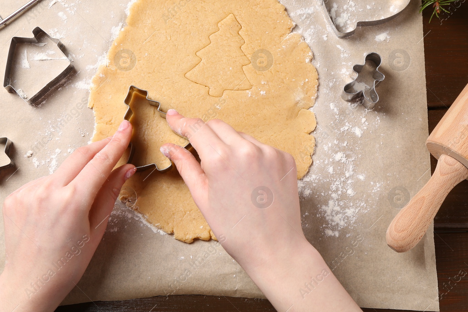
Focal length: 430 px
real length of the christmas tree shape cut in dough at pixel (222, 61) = 3.0 inches
